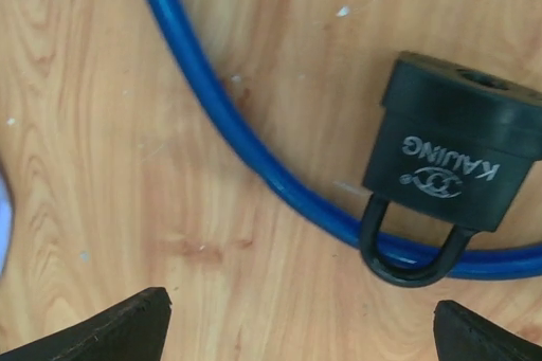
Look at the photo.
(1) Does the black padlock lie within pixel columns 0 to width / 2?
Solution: No.
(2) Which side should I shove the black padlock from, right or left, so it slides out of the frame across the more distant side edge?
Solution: Right.
